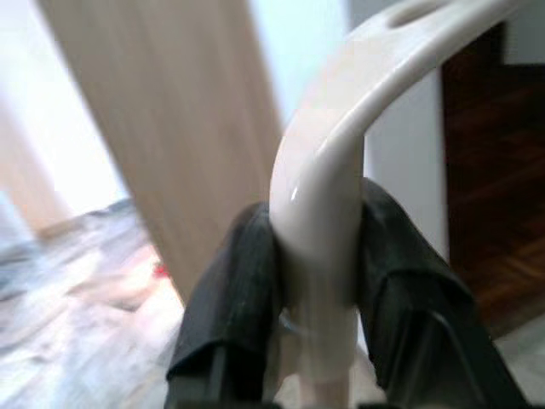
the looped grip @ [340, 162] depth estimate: 6 cm.
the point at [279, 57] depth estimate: 74 cm.
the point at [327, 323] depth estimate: 8 cm.
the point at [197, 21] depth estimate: 81 cm.
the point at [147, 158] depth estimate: 86 cm.
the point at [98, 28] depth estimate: 79 cm.
